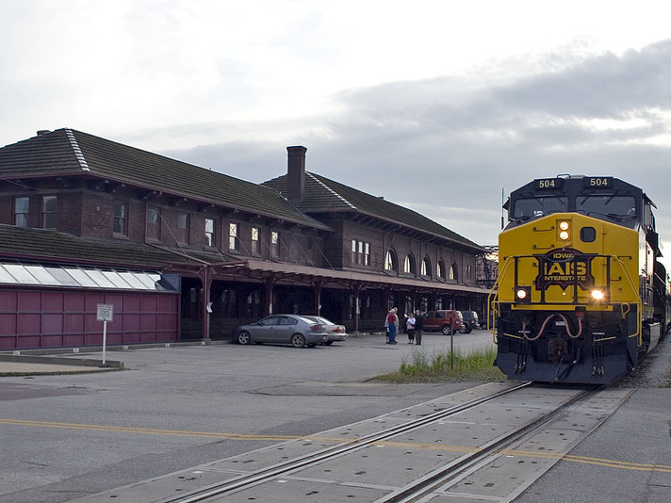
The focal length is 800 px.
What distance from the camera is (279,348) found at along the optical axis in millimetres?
32289

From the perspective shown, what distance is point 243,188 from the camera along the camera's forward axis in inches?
1867

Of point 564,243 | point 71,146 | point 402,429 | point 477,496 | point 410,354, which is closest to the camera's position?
point 477,496

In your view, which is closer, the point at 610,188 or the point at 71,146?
the point at 610,188

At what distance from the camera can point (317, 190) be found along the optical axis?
2106 inches

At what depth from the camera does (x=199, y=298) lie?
122 feet

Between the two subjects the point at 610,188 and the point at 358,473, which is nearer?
the point at 358,473

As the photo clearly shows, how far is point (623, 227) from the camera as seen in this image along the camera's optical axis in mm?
15504

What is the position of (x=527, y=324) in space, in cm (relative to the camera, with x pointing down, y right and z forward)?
(141, 371, 1553)

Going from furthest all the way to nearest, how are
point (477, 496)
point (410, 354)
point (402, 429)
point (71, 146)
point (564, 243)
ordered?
point (71, 146) → point (410, 354) → point (564, 243) → point (402, 429) → point (477, 496)

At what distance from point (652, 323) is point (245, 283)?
22455 millimetres

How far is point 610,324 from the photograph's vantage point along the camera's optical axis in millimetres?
14982

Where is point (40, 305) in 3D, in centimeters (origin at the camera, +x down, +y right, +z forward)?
(176, -957, 2607)

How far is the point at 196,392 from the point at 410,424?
655 centimetres

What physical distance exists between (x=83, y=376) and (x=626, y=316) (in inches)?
491

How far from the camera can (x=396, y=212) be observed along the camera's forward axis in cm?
6436

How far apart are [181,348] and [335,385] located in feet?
45.8

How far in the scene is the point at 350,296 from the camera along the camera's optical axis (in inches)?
2014

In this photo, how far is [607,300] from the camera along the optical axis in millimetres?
15099

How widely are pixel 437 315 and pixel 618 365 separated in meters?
39.0

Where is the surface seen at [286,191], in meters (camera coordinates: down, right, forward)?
(-4.07, -3.30, 54.57)

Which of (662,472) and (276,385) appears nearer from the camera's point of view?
(662,472)

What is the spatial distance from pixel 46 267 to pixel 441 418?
62.9 ft
